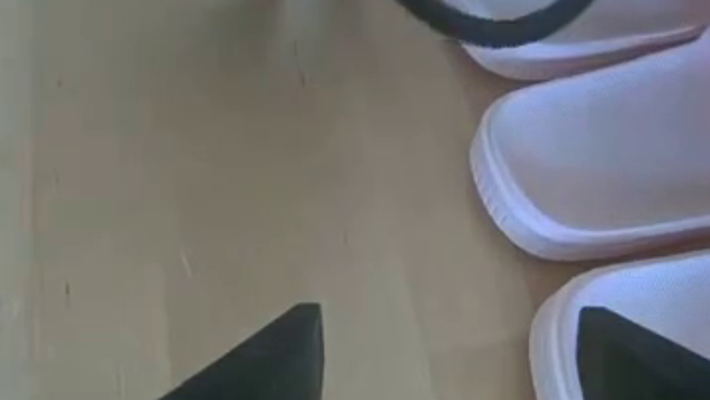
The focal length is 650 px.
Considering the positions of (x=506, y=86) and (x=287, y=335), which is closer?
(x=287, y=335)

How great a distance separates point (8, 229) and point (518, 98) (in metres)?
0.21

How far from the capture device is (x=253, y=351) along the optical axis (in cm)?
8.5

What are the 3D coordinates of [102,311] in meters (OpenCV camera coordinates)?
(-0.095, 0.042, 0.247)

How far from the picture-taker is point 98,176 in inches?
10.73

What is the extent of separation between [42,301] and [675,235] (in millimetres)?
248

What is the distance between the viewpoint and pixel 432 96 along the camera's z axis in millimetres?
301

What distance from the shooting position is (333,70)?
30.4 centimetres

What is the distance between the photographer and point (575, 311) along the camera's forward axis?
0.23 metres

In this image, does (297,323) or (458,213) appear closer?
(297,323)

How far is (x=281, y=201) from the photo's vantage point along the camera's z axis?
272 millimetres

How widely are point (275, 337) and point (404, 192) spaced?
191 millimetres

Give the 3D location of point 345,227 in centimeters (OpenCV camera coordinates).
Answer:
(-0.4, 1.2, 26.8)

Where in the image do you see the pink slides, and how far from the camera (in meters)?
(697, 140), 0.277 meters

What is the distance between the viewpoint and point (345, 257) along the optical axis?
262 mm

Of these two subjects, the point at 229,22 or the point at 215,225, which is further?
the point at 229,22

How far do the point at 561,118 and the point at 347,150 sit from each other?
9.3cm

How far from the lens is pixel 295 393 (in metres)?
0.08
